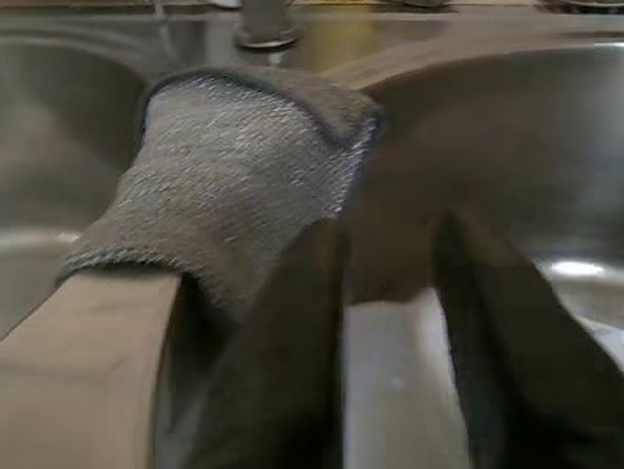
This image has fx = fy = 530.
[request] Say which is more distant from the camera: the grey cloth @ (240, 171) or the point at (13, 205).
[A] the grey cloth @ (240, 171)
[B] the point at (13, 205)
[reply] B
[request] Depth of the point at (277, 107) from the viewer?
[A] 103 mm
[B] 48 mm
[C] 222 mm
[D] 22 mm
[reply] C
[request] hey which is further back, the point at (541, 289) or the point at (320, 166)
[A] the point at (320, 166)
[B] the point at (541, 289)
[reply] A
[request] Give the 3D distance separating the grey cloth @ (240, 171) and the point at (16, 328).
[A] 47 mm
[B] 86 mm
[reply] B
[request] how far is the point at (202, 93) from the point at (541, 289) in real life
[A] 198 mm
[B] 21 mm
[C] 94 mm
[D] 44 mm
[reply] A
